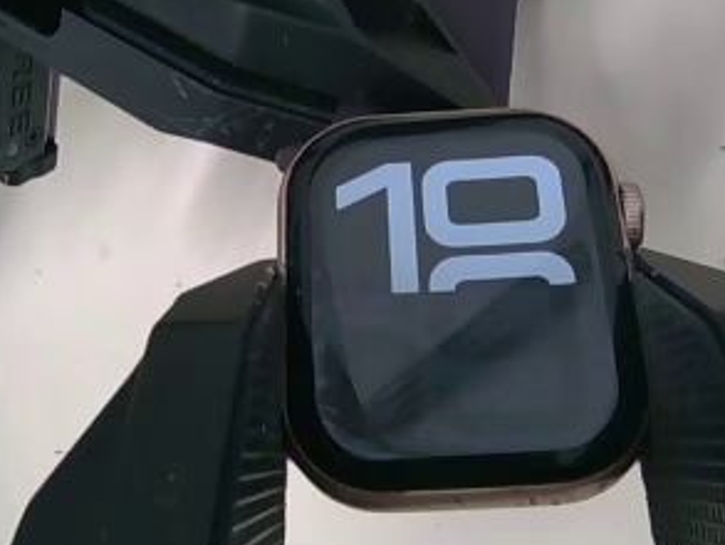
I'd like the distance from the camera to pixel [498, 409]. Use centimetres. 8.7 centimetres
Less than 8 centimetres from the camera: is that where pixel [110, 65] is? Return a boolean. False
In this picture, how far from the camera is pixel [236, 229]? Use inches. 8.0 inches
